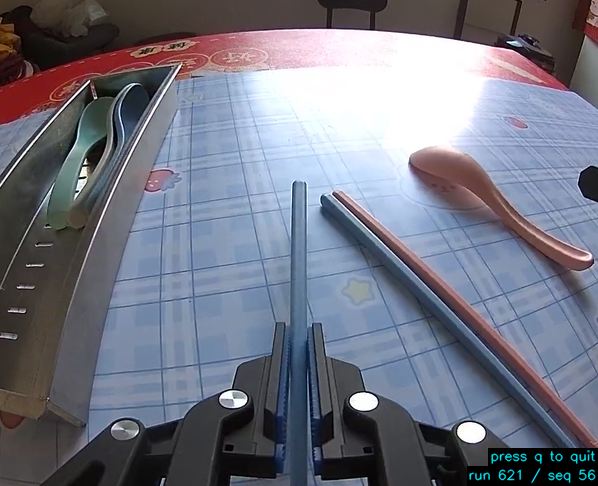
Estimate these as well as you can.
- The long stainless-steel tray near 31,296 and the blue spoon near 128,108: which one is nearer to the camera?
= long stainless-steel tray
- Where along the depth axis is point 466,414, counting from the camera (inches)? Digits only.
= 4.7
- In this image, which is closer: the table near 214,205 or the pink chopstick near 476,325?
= pink chopstick
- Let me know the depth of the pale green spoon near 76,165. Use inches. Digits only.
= 7.7
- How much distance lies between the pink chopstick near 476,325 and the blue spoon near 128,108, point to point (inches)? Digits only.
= 10.8
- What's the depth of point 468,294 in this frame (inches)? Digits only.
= 6.4
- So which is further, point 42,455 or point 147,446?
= point 42,455
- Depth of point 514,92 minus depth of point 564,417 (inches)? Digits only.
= 10.8
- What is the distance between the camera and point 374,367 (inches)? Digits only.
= 5.4
